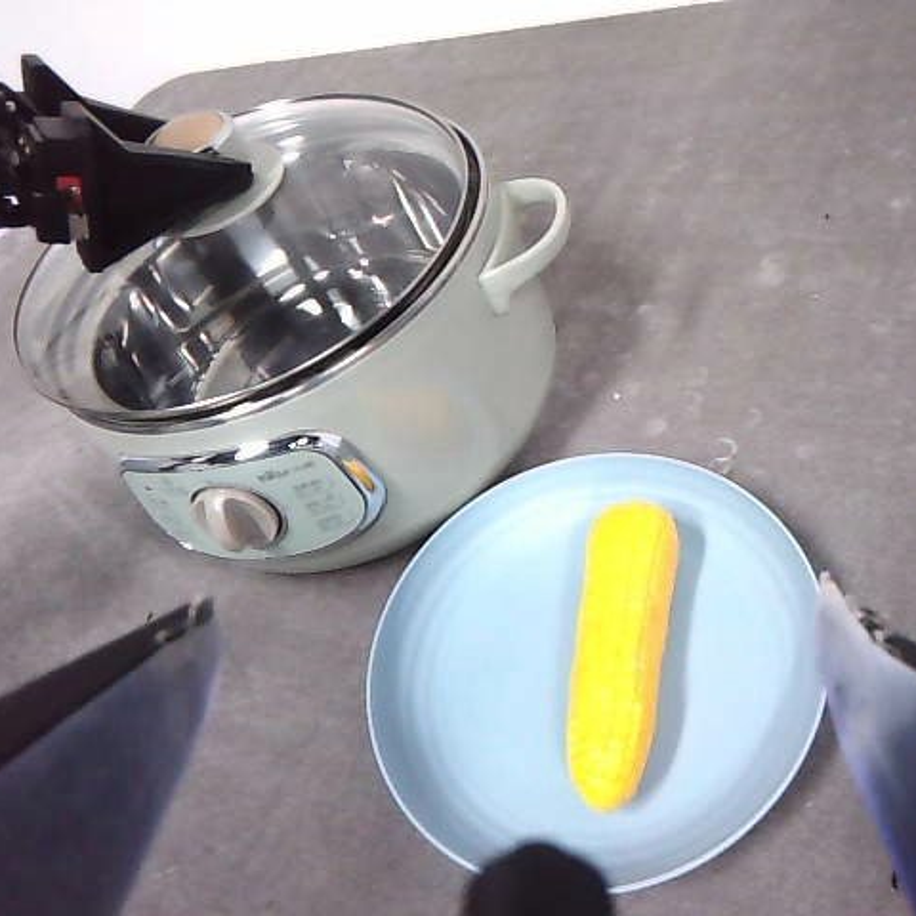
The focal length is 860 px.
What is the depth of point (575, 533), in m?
0.425
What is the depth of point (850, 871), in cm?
30.6
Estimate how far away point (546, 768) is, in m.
0.357
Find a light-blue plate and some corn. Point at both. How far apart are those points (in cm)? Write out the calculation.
Light-blue plate: at (474, 640), depth ~ 40.6 cm
Corn: at (634, 539), depth ~ 37.2 cm
Difference in the image plane ~ 8.8 cm
Depth difference = 40.6 - 37.2 = 3.4 cm
Straight-line distance = sqrt(difference in the image plane**2 + depth difference**2) = sqrt(8.8**2 + 3.4**2) = 9.4 cm
